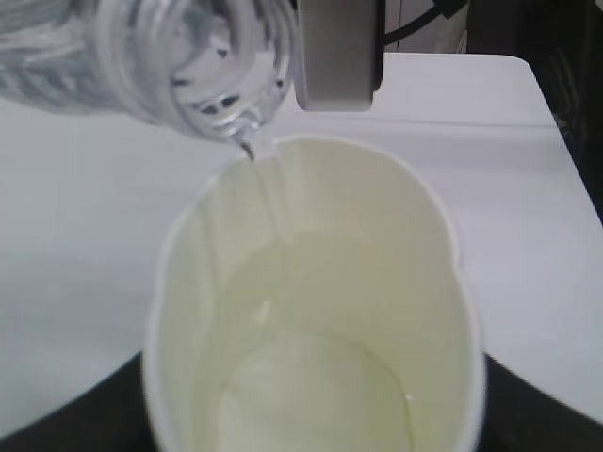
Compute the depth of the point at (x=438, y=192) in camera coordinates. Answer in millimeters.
around 317 mm

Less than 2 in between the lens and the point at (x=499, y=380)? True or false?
false

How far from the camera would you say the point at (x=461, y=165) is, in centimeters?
around 34.2 cm

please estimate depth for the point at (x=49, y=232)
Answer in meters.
around 0.302 m

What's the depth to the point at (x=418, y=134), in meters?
around 0.381 m

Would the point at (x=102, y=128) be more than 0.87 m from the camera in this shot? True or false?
false

